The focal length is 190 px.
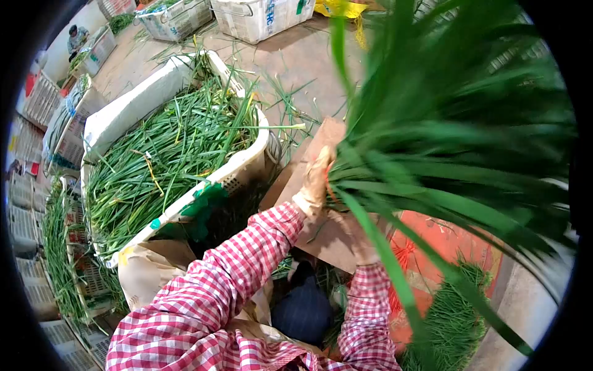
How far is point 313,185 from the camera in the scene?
328 mm

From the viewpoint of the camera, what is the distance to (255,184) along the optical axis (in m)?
0.69

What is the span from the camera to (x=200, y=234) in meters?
0.57

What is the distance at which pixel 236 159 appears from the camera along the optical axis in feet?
1.29

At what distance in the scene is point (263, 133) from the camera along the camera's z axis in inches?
16.04

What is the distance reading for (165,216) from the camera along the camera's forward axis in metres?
0.36

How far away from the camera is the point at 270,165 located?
0.74 meters
